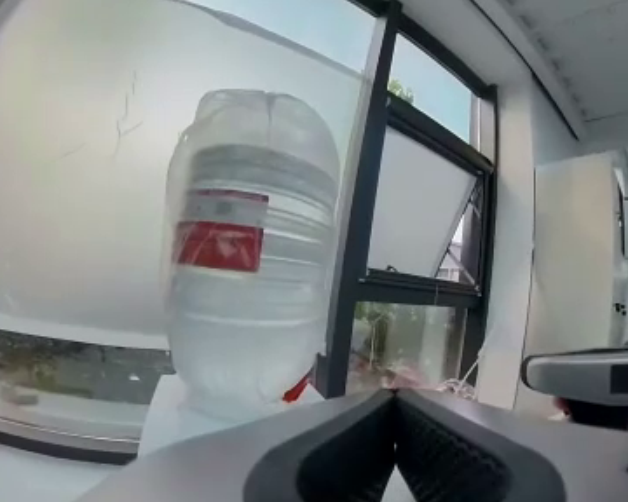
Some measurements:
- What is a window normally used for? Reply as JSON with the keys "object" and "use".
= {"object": "window", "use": "letting in light and fresh air"}
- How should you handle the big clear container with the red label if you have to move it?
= Support it firmly from below and keep it level, since it could be heavy and its thin plastic sides may flex.
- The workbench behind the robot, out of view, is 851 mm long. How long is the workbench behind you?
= The workbench behind me is 851 mm long.
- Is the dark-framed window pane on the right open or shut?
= It is tilted open.
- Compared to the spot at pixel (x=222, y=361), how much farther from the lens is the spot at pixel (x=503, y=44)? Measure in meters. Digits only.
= 0.759
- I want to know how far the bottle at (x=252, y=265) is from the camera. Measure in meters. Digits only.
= 0.333
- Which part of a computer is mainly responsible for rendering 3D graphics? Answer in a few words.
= The graphics processing unit (GPU)
